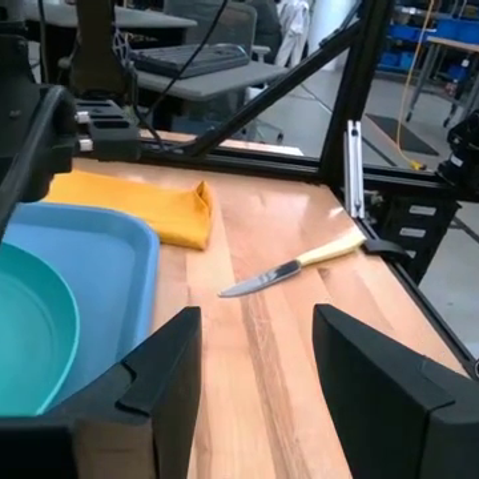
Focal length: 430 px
The lateral shift required before the jaws line up with the tray near column 96, row 244 is 130mm left.
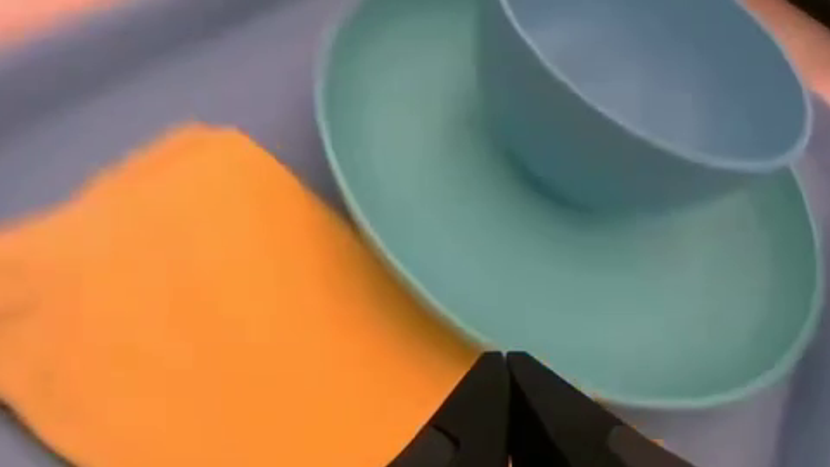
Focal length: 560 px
The lateral shift required before the jaws line up with the tray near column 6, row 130 is 168mm left.
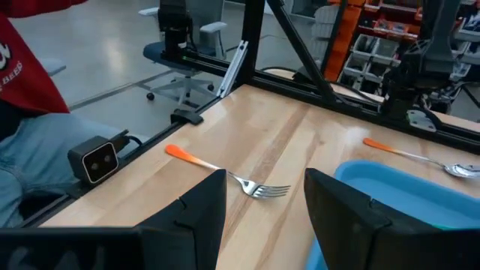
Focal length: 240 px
The lateral shift required before the jaws line up with the tray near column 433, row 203 is 273mm right.
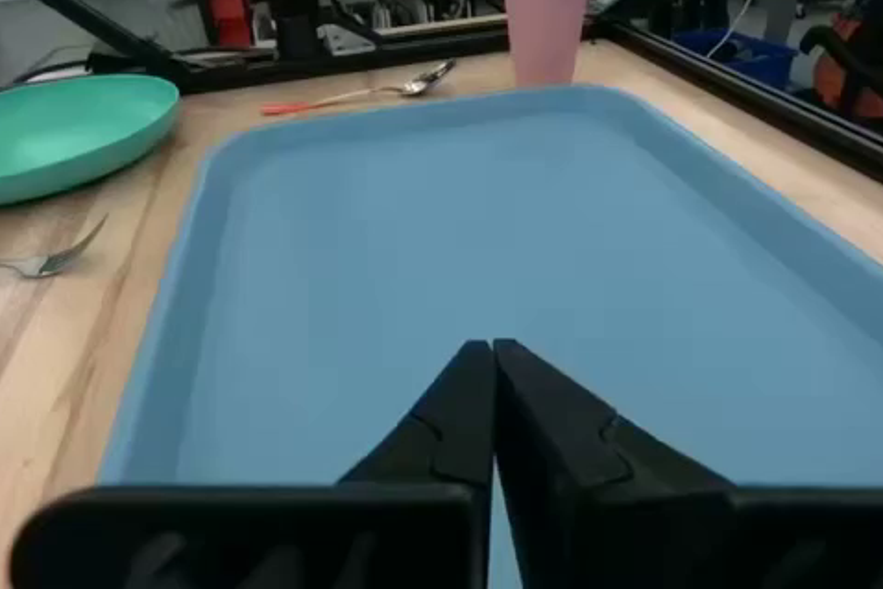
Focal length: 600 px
The lateral shift required before the jaws line up with the metal fork near column 39, row 266 is 267mm left.
